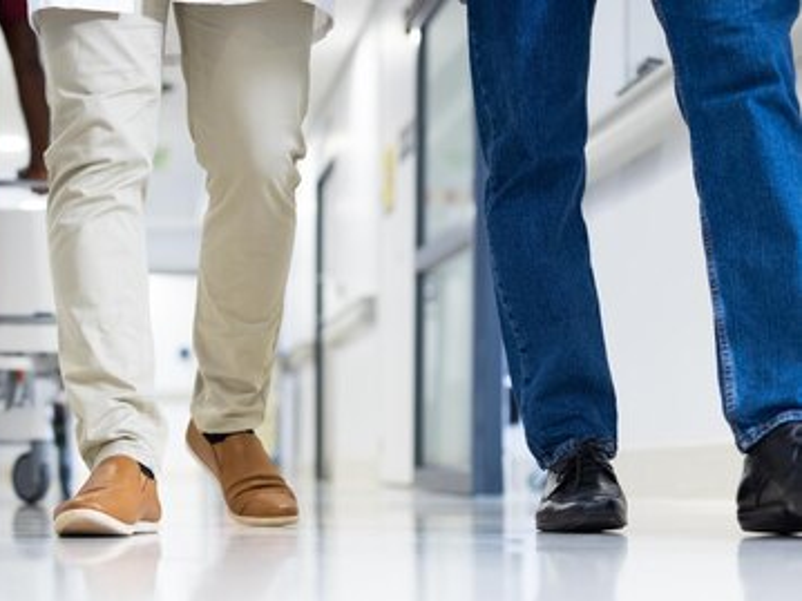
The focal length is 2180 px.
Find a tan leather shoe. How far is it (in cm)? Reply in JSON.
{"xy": [110, 503], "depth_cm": 355.2}
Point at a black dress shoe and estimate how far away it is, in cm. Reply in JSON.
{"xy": [581, 494], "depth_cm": 373.9}
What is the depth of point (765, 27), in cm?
341.7
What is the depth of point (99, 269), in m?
3.592
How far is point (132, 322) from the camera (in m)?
3.621
